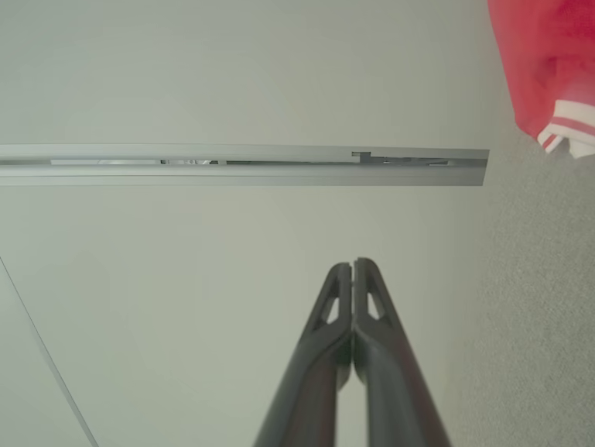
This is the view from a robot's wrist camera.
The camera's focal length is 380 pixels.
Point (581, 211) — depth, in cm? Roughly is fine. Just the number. 21
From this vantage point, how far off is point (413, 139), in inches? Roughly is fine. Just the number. 25
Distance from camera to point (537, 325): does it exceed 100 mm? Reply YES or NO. YES
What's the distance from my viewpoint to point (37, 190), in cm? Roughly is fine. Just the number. 73
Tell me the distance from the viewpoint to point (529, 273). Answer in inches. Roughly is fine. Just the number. 11
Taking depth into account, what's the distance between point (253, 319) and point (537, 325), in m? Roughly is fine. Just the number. 0.68
